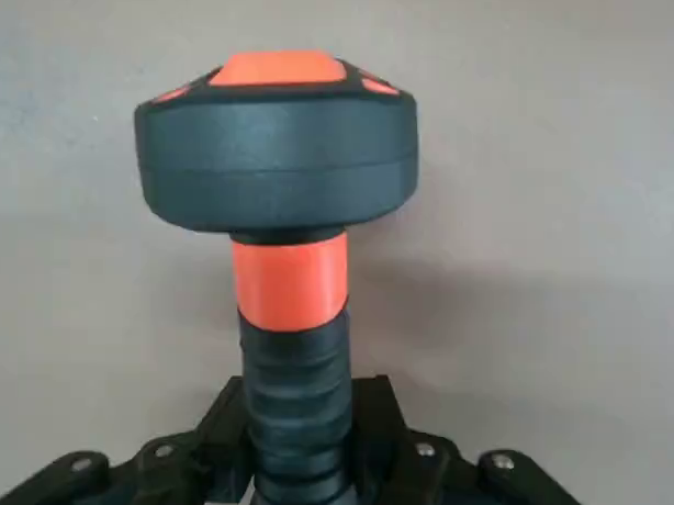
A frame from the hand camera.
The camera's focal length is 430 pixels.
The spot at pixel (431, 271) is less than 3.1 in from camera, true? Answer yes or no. no
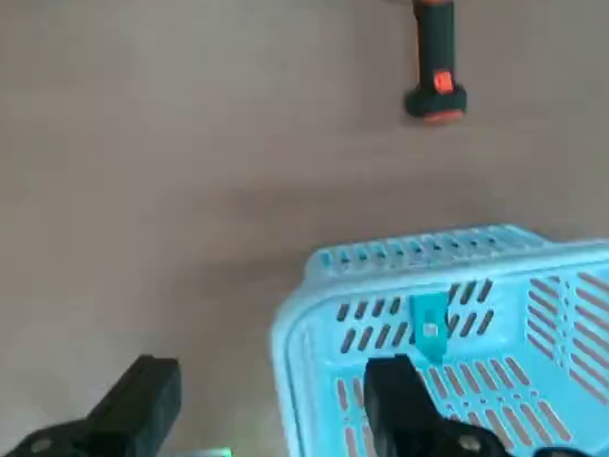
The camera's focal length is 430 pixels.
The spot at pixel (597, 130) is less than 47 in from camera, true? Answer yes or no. yes
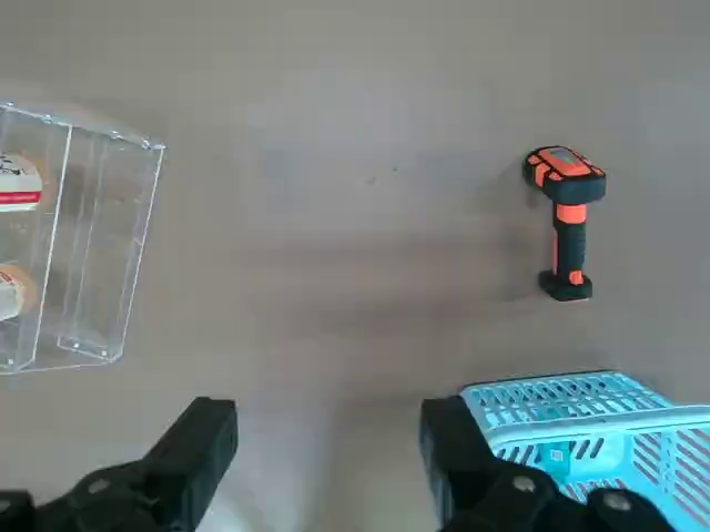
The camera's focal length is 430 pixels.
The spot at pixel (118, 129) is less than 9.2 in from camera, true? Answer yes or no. no
